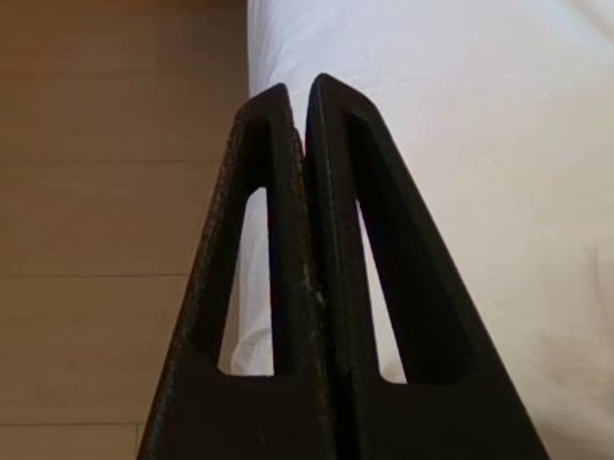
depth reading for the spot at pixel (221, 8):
145.2 centimeters
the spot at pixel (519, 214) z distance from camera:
39.5 centimeters
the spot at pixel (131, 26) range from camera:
141.4 centimeters
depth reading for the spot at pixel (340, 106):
13.1 centimeters
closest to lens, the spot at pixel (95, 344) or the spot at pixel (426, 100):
the spot at pixel (426, 100)
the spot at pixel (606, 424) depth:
38.4 centimeters
